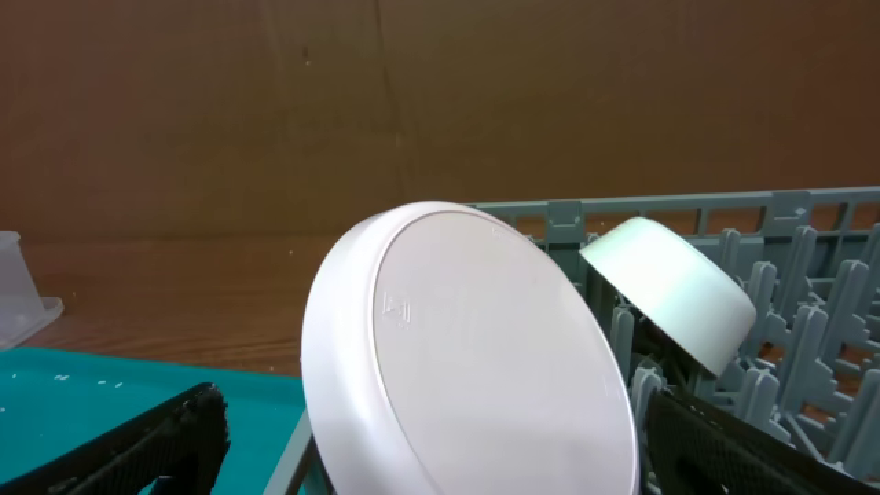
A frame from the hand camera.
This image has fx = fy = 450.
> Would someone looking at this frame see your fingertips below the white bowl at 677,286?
Yes
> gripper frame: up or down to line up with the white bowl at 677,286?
Down
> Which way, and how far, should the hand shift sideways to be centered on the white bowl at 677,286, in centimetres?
Right: 13.9 cm
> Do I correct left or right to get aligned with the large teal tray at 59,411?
Left
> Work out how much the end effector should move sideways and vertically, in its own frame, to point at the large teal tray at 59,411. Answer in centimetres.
Left: 31.3 cm, down: 20.7 cm
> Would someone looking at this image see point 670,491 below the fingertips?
Yes
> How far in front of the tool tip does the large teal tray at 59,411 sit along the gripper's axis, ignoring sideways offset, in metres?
0.202 m
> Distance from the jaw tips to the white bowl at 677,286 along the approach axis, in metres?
0.153 m
